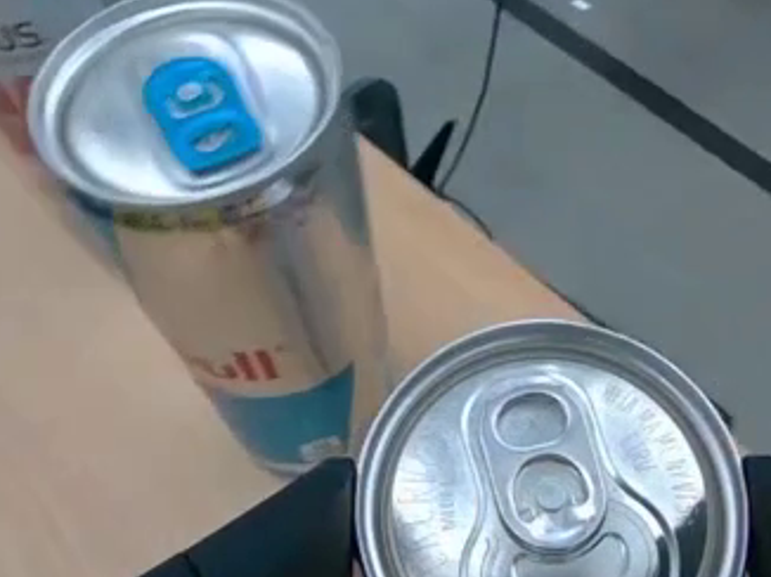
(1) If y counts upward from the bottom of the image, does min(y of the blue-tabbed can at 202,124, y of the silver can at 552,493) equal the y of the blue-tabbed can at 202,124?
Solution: No
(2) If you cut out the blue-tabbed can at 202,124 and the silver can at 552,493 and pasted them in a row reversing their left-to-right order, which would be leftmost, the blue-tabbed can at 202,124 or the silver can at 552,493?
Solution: The silver can
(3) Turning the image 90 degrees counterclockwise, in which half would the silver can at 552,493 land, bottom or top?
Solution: Top
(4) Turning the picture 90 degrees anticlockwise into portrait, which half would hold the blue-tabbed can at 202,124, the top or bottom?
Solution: Bottom
